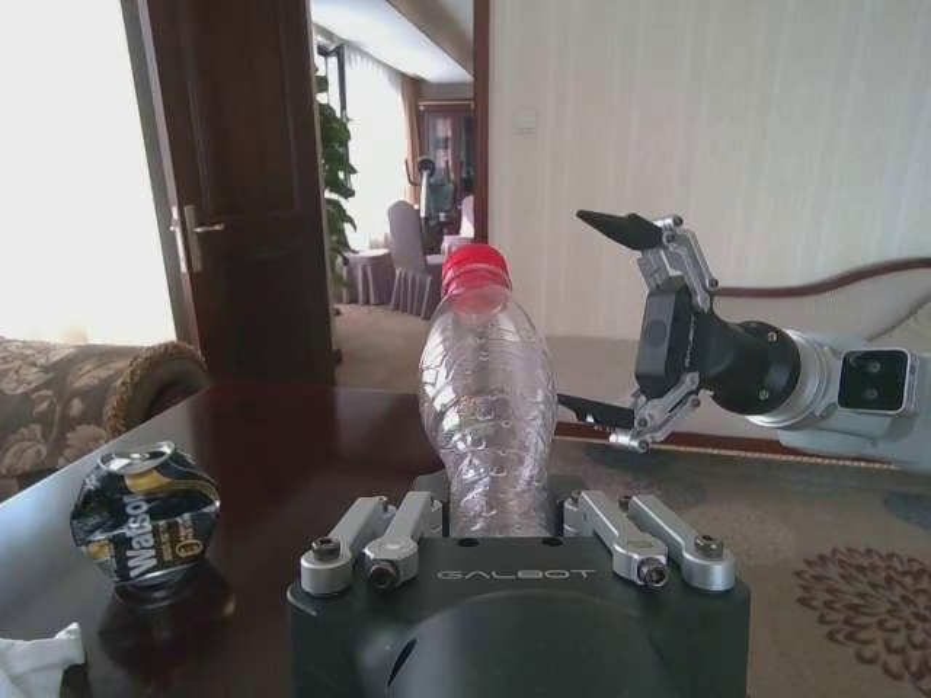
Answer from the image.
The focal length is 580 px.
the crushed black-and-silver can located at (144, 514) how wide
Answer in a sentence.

In reality, the crushed black-and-silver can located at (144, 514) is 12.2 centimetres wide.

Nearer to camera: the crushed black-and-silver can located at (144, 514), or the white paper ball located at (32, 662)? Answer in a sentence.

Of the crushed black-and-silver can located at (144, 514) and the white paper ball located at (32, 662), nearest the camera position is the white paper ball.

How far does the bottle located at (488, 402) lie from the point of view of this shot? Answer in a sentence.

Along the camera's viewing axis, the bottle located at (488, 402) is 19.1 centimetres out.

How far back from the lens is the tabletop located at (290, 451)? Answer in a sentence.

The tabletop located at (290, 451) is at a depth of 66.7 centimetres.

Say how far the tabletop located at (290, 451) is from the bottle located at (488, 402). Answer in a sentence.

Going straight from the tabletop located at (290, 451) to the bottle located at (488, 402) covers 53.1 centimetres.

